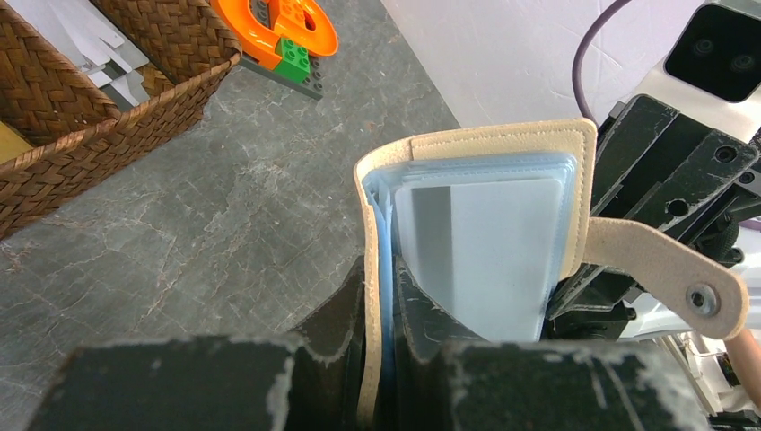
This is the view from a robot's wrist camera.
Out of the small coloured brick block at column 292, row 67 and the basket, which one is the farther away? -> The small coloured brick block.
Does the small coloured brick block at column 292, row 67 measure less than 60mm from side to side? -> Yes.
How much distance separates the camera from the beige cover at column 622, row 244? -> About 144mm.
